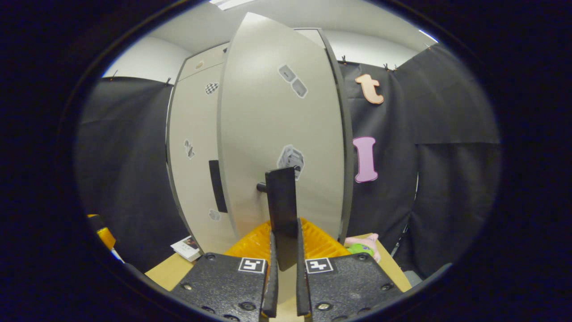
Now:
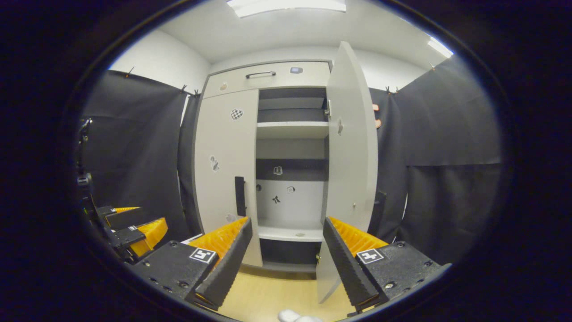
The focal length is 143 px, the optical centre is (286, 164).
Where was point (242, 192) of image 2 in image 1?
[219, 180]
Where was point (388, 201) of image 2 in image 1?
[396, 184]
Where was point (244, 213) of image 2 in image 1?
[224, 208]
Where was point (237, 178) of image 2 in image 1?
[211, 162]
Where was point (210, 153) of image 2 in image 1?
[184, 137]
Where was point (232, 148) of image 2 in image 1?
[207, 127]
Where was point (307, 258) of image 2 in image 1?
hidden
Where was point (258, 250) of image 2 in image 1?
hidden
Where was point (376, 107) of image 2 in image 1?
[376, 82]
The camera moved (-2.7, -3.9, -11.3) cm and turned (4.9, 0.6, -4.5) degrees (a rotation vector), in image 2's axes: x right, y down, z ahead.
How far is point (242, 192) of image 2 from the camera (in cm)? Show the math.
In image 1: (219, 180)
Lens distortion: too large to triangulate
Depth by eye ≈ 40.9 cm
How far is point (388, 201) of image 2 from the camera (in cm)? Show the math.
In image 1: (396, 184)
Lens distortion: too large to triangulate
Depth by eye ≈ 89.8 cm
